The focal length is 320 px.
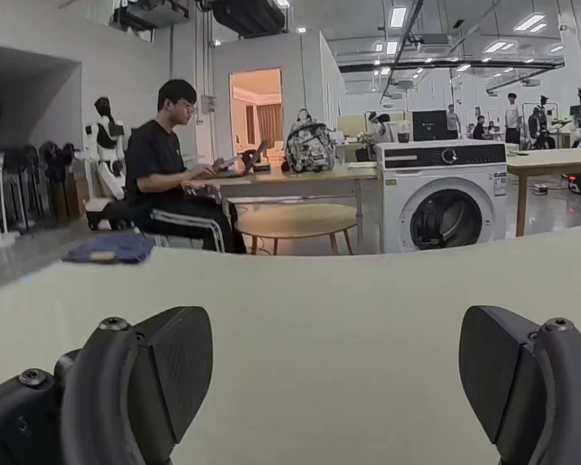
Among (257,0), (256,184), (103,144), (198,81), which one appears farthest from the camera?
(198,81)

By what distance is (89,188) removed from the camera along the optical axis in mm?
4232

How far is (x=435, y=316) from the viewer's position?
1.886ft

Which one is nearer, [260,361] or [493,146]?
[260,361]

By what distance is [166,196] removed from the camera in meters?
1.657

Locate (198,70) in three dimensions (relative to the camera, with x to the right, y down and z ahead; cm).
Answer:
(-189.2, -306.4, 562.1)

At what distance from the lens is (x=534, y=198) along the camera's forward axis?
3360mm

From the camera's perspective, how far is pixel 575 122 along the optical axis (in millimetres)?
3573

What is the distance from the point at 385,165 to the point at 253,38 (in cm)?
589.3

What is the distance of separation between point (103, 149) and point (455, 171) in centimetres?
359.7

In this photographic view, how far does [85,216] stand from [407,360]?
488.2 cm

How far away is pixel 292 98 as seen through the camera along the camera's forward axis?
600.9 cm

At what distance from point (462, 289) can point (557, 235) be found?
0.478 metres

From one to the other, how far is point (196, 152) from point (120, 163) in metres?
2.562

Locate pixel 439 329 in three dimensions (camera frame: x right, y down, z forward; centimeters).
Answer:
(26.0, 18.6, 53.2)

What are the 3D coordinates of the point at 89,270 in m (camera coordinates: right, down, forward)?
(-0.588, 0.137, 0.848)

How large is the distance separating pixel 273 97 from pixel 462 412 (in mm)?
6814

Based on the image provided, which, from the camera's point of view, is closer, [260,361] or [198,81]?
[260,361]

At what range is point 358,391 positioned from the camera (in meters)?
0.427

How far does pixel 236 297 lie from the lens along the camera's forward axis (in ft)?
2.427

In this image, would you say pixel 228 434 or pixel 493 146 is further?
pixel 493 146

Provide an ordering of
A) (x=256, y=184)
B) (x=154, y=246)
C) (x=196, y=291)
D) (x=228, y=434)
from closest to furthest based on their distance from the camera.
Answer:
(x=228, y=434), (x=196, y=291), (x=154, y=246), (x=256, y=184)

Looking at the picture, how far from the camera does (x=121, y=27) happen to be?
15.392ft
